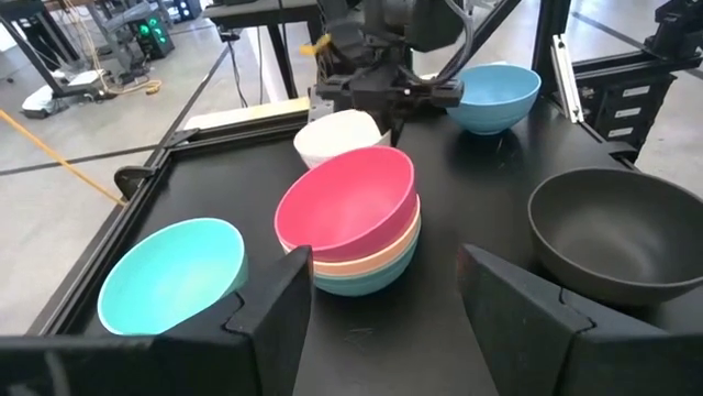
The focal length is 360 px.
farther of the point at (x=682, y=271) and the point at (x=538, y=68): the point at (x=538, y=68)
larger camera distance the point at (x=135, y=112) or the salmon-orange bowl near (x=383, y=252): the point at (x=135, y=112)
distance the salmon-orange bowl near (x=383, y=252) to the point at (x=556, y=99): 50.4 centimeters
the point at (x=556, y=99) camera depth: 62.8 centimeters
